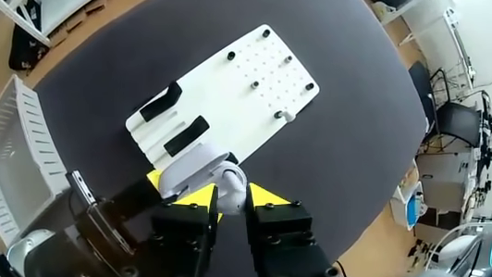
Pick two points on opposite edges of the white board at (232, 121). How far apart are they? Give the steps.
Actual span ≈ 15.8 cm
Opposite edges: (193, 69), (254, 150)
Apparent span = √((254 - 193)² + (150 - 69)²) = 101 px
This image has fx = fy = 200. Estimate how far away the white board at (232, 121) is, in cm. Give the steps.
Depth = focal length × actual span / apparent span = 200 × 15.8 / 101 = 31.3 cm
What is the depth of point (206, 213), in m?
0.08
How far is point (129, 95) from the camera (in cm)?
27.6
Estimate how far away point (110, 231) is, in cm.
10.3
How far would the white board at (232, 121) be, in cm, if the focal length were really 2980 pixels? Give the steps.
Depth = focal length × actual span / apparent span = 2980 × 15.8 / 101 = 466.2 cm
